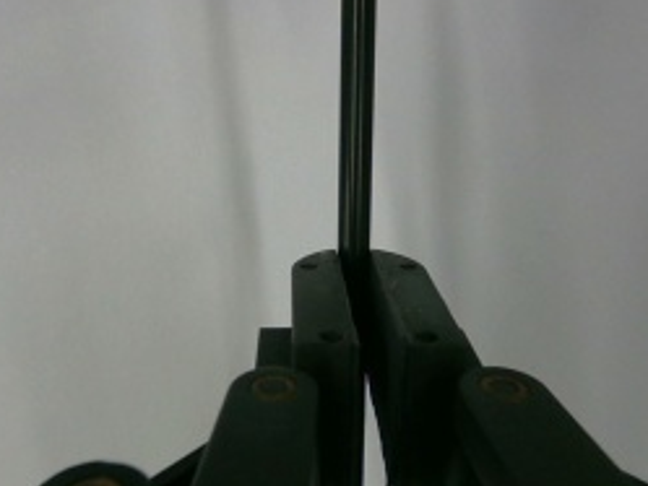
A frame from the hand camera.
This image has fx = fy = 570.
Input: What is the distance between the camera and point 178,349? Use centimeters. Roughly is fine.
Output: About 18 cm.
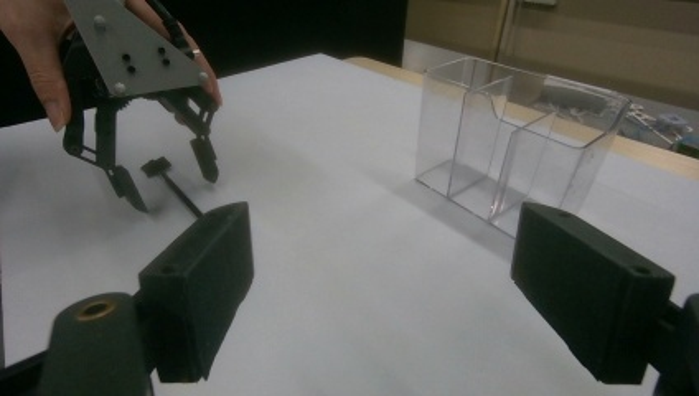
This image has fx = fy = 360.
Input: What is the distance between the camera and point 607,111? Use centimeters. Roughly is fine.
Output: About 24 cm.
